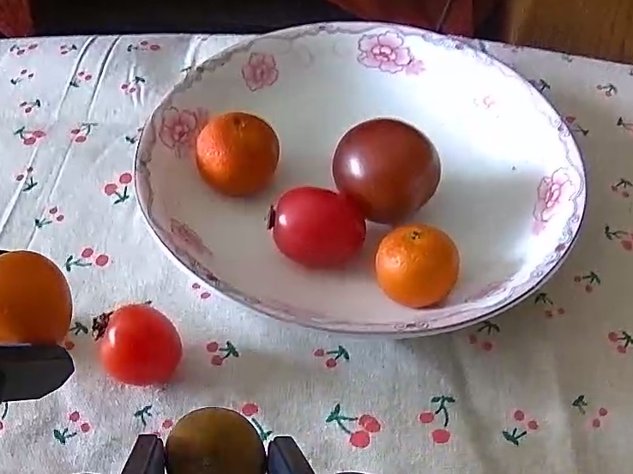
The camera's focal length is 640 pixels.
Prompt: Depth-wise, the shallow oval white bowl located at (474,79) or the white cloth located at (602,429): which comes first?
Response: The white cloth, by the look of it.

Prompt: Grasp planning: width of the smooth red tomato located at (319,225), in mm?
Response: Best guess: 35 mm.

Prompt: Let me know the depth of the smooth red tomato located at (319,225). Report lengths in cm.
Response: The camera is 22.2 cm from the smooth red tomato located at (319,225).

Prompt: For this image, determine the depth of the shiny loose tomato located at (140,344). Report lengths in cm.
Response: Estimated at 20.9 cm.

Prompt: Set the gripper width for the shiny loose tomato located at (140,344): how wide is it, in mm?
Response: Maybe 28 mm.

